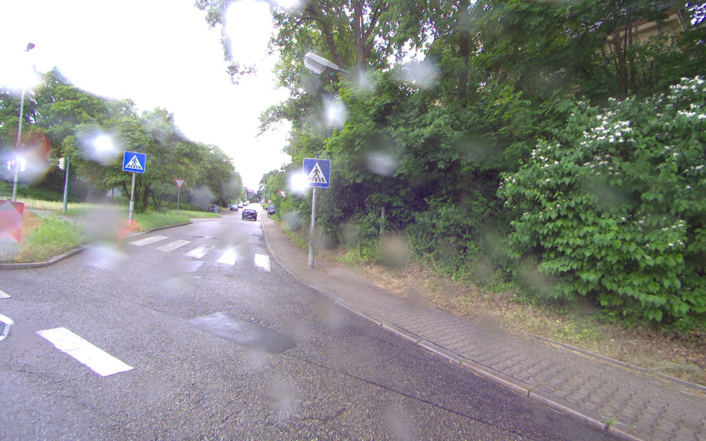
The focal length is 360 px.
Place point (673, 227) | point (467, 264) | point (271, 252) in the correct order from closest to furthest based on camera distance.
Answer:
point (673, 227)
point (467, 264)
point (271, 252)

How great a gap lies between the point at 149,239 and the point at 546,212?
1305cm

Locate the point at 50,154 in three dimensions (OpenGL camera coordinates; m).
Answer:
(-30.44, 7.30, -36.33)

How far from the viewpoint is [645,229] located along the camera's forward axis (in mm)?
5240

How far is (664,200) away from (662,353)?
2008 millimetres

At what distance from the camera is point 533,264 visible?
22.2 ft

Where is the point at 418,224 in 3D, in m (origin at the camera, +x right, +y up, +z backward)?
(1.83, 0.15, -10.34)

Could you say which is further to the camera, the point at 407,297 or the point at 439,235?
the point at 439,235

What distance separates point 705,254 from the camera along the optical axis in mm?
5067

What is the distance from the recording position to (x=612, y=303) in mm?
5731

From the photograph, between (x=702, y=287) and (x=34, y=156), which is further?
(x=34, y=156)

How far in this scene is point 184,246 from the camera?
508 inches

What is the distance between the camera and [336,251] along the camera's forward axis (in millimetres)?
13394

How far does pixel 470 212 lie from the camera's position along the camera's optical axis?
959 cm

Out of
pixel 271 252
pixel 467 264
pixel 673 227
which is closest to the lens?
pixel 673 227

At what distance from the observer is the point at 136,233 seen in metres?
15.0

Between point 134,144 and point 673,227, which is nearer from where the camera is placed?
point 673,227

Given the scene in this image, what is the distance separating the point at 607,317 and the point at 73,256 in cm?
1083

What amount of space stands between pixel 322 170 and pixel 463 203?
4234mm

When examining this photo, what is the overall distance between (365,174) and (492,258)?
13.6 feet

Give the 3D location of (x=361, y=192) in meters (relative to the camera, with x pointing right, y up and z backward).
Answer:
(0.23, 1.28, -12.63)

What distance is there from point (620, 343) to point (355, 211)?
968cm

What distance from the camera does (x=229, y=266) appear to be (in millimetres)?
9748
